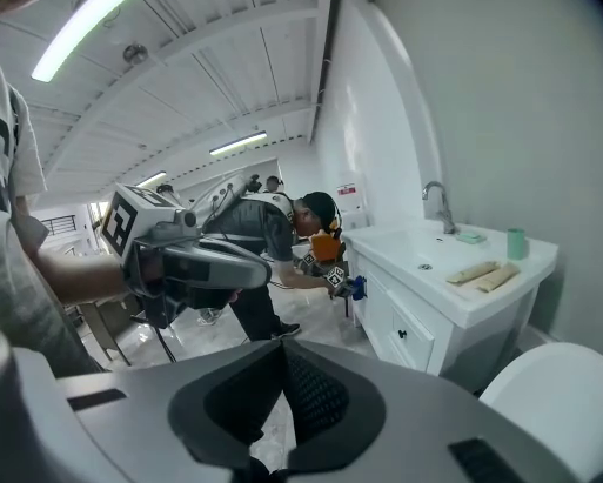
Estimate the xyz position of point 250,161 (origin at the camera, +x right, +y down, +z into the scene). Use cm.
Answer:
(-121.9, -199.1, 408.5)

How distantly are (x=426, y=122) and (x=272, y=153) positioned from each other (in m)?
3.772

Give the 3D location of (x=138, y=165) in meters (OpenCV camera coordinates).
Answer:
(-3.613, -1.787, 2.892)

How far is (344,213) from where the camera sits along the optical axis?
2.098 meters

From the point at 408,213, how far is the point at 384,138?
628 millimetres

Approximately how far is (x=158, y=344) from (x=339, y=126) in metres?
3.609

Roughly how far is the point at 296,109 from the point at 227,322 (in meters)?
3.652

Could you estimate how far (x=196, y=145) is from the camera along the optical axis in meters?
2.910

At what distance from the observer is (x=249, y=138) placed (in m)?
3.209

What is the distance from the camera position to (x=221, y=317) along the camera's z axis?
188.2 cm

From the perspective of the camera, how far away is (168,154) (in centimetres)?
289.7

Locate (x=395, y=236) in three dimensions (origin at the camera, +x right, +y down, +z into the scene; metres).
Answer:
(0.565, -0.031, 1.014)

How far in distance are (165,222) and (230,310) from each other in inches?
85.64

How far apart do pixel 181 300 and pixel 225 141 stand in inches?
162.31

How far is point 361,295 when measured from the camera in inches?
40.60

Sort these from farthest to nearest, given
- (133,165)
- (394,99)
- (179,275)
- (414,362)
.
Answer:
(133,165) → (394,99) → (414,362) → (179,275)

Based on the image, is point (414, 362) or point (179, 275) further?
point (414, 362)

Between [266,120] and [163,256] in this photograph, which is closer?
[163,256]

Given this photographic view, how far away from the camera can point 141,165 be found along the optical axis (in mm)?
2904

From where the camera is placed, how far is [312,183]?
427.2 cm

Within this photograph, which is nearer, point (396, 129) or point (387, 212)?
point (396, 129)

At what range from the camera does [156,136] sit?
233.3cm

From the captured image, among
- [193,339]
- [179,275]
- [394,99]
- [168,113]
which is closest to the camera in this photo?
[179,275]
